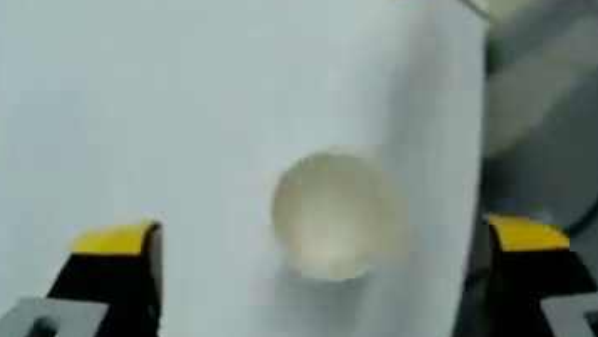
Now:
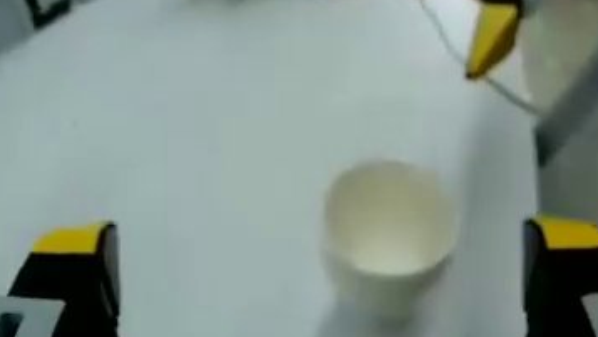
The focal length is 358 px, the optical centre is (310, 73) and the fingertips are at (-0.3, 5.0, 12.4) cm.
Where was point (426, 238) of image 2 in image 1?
[368, 231]
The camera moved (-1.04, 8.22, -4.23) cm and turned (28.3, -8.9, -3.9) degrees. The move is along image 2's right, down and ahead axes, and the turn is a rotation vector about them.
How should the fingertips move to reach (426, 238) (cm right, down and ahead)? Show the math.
In image 1: (368, 231)
Lens distortion: large, but it has little effect on this depth
Corrected for the turn = (368, 231) rotated by (-28.3, 8.9, 3.9) degrees = (449, 562)
Parallax in y = 562 - 238 = 324 px
Pixels from centre = 562 - 73 = 489 px
Depth = (focal length · move down - pixels from centre · move ahead) / parallax = (358 · 8.22 - 489 · (-4.23)) / 324 = (2942.76 - (-2068.47)) / 324 = 5011.23 / 324 = 15.5 cm
Right of the camera ≈ 5.7 cm
Down from the camera ≈ 8.1 cm
From the fingertips = (right, down, depth) - fingertips = (5.7, 8.1, 15.5) - (-0.3, 5.0, 12.4) = (6.0, 3.1, 3.1) cm
If I closed now, would that point be between the fingertips? no
